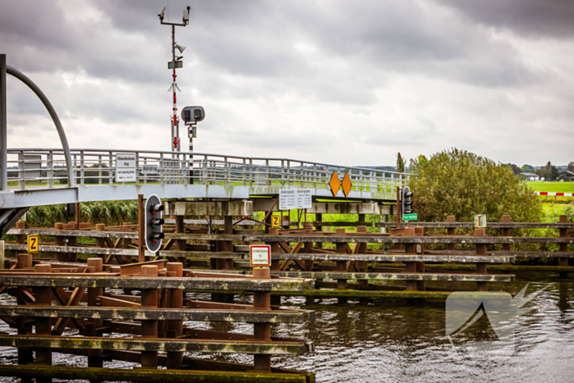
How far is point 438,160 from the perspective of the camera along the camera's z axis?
109 ft

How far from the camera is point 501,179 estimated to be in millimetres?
29453

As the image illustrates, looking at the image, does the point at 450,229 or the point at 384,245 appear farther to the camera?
the point at 384,245

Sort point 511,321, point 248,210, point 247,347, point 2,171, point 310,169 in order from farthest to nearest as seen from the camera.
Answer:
point 310,169, point 248,210, point 511,321, point 2,171, point 247,347

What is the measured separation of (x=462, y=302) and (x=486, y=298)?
2.37 ft

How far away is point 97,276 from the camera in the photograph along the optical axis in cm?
1044

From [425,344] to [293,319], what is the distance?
488cm

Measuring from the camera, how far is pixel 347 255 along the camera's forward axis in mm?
18172

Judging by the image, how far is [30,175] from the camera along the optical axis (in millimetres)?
15516

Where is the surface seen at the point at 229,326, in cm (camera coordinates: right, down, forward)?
(-153, 355, 1477)

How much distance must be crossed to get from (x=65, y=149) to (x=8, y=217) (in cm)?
193

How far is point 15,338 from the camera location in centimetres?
1047

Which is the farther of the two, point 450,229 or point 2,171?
point 450,229

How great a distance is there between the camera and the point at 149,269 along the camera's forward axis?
10.1 metres

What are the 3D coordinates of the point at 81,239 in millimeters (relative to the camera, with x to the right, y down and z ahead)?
(-13781, 3246, 37500)

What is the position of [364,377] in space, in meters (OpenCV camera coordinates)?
(1.48, 3.55, 10.66)

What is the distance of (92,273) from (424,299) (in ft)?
36.3

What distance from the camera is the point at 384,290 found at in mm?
18688

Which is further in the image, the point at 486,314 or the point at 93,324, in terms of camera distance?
the point at 486,314

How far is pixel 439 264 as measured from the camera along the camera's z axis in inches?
1036

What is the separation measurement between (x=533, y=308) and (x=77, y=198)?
1344cm

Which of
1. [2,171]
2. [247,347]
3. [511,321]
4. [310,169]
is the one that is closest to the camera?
[247,347]

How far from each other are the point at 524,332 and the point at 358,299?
236 inches
